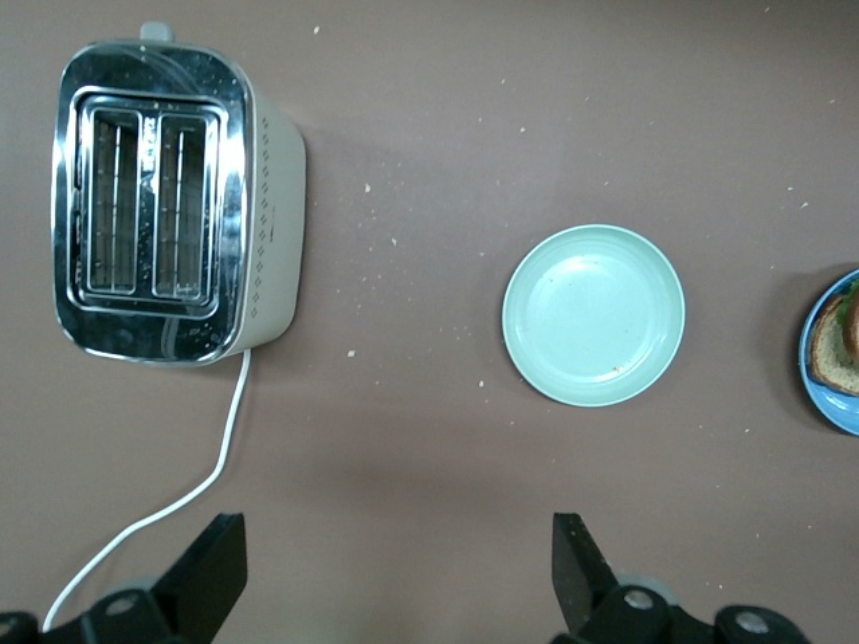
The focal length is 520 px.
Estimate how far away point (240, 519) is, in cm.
15.7
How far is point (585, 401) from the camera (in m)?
0.575
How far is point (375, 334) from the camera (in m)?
0.586
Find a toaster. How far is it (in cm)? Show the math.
Position in the image: (177, 218)
Opposite edges: (179, 44), (179, 362)
Apparent size = 362 - 44 = 318 px
True size: about 24.1 cm
Distance from the camera = focal length * true size / apparent size = 520 * 24.1 / 318 = 39.4 cm
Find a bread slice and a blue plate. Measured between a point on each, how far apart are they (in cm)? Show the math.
Bread slice: pixel (834, 368), depth: about 56.9 cm
Blue plate: pixel (595, 307), depth: about 57.4 cm
Offset across the image: about 27.2 cm
Depth offset = 57.4 - 56.9 = 0.5 cm
Total distance = sqrt(offset across the image^2 + depth offset^2) = sqrt(27.2^2 + 0.5^2) = 27.2 cm
